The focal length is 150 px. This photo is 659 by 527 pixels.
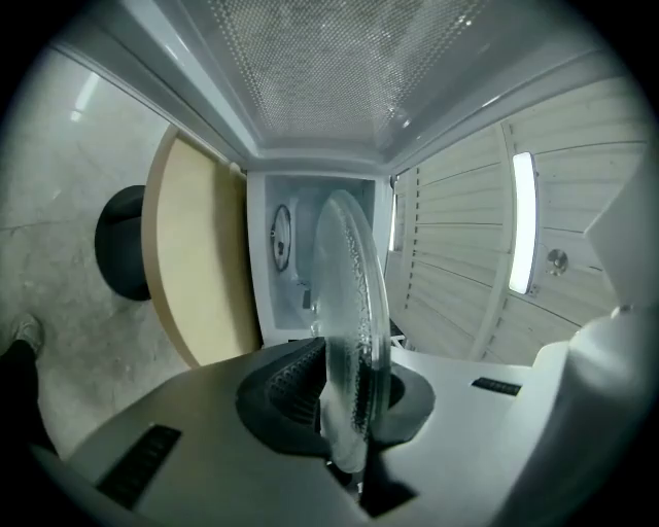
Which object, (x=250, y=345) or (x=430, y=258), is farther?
(x=430, y=258)

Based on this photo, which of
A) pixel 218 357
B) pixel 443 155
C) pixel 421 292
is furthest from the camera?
pixel 421 292

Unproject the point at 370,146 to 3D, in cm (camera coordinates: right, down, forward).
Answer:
(5.0, -14.3, 16.0)

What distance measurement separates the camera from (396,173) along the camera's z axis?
8.61 inches

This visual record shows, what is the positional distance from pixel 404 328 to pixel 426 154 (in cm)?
389.7

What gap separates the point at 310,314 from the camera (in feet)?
1.204

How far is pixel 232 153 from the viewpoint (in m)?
0.160

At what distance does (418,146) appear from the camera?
0.446ft

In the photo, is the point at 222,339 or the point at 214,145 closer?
the point at 214,145

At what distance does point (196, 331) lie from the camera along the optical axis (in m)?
0.145

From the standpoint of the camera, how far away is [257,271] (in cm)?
27.1

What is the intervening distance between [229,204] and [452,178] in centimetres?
314.4

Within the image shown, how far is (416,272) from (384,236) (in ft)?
11.265

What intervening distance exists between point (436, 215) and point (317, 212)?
2.947 m

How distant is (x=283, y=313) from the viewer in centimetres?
35.7

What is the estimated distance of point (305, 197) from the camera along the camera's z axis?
1.610 feet

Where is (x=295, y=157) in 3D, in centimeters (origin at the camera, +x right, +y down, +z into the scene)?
(-4.7, -14.9, 19.2)
